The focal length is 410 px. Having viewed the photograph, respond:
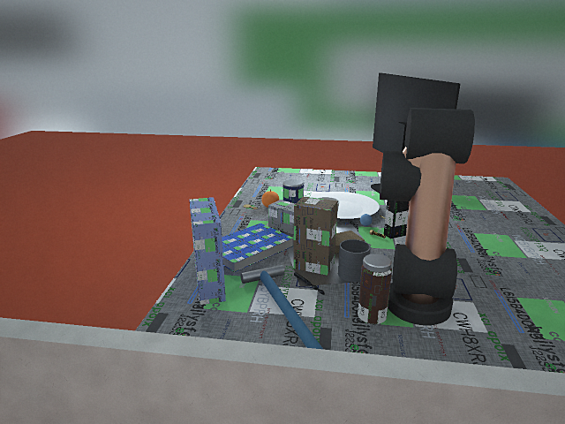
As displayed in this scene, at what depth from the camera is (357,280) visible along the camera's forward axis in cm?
103.6

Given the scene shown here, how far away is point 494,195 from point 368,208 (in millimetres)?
556

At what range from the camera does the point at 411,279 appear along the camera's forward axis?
86.2cm

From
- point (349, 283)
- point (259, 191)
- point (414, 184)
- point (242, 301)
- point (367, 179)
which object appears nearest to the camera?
point (414, 184)

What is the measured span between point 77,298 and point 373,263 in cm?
181.3

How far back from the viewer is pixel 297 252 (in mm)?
1076

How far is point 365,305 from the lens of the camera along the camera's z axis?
867 millimetres

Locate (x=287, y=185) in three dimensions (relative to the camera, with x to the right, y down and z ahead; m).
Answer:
(0.017, -0.092, 1.411)

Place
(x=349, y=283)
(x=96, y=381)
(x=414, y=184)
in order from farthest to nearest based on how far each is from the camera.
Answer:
(x=349, y=283) > (x=414, y=184) > (x=96, y=381)

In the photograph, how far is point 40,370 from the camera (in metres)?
0.304

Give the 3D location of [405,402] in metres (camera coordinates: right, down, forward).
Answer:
(0.080, 0.123, 0.267)

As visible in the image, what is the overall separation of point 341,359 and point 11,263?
273.2 centimetres

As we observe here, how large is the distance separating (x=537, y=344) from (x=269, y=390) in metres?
0.768

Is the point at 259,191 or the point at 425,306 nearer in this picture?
the point at 425,306

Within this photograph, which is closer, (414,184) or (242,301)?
(414,184)

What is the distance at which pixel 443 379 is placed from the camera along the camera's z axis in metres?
0.260

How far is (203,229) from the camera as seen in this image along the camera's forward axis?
881 millimetres

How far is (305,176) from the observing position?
73.64 inches

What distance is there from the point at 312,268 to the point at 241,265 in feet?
0.623

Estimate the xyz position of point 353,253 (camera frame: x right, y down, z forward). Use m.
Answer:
(0.174, 0.103, 1.009)

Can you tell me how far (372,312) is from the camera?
86.5cm

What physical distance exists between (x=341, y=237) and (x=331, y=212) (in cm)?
23.4
